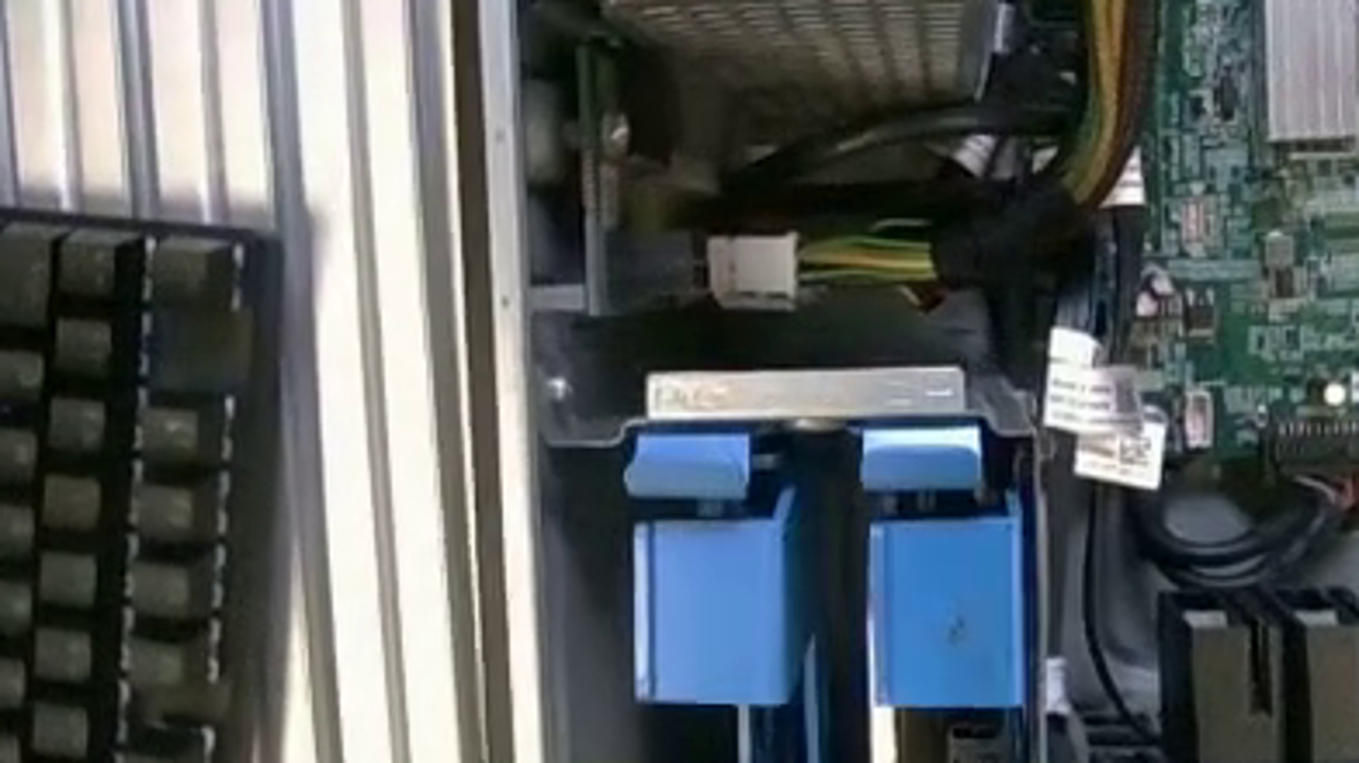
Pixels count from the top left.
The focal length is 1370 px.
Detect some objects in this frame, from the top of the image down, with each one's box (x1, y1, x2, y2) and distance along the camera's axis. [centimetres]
1. blue plastic bracket: [860, 423, 985, 496]; 18.1 cm
2. blue plastic bracket: [634, 486, 808, 708]; 18.9 cm
3. black cable bundle: [1130, 486, 1345, 593]; 30.1 cm
4. blue plastic bracket: [870, 496, 1030, 711]; 18.6 cm

